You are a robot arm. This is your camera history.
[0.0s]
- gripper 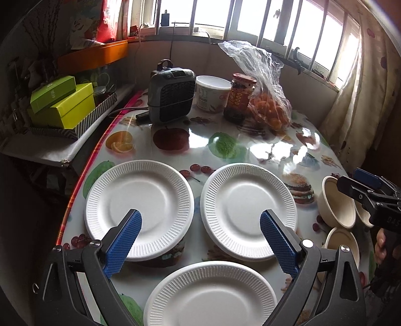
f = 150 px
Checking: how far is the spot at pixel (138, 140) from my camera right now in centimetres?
31.8 centimetres
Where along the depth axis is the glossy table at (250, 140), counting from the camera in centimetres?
37.2 centimetres
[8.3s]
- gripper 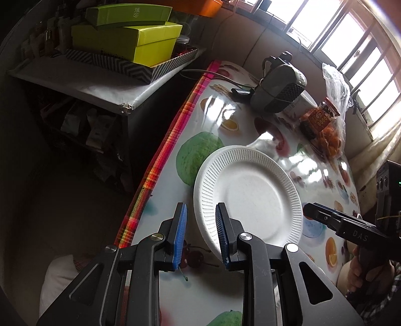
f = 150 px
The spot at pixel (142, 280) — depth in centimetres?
4.8 centimetres
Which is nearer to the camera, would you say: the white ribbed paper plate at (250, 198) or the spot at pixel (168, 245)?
the spot at pixel (168, 245)
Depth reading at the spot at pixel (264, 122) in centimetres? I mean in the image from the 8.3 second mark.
30.0 centimetres
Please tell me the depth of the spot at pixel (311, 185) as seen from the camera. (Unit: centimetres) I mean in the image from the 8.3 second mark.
26.5 centimetres
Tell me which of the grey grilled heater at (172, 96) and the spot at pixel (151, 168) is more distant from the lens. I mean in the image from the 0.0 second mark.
the grey grilled heater at (172, 96)
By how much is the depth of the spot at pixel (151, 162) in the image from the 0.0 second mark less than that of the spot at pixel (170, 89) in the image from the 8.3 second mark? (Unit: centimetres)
11.7 centimetres
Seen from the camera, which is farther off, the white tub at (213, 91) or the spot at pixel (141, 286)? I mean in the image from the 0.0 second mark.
the white tub at (213, 91)
